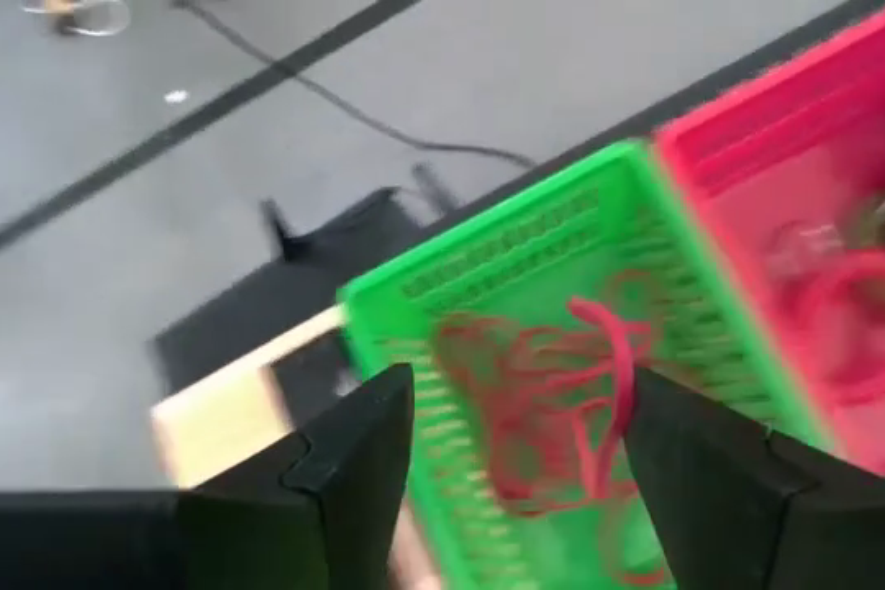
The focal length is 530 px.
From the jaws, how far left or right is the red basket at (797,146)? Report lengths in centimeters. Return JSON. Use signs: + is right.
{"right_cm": 11.5}
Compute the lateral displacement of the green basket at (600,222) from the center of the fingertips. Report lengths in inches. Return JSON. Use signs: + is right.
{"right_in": 1.5}
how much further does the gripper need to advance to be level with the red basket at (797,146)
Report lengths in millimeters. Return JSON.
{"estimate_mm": 115}
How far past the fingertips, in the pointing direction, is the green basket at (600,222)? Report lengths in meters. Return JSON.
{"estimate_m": 0.106}
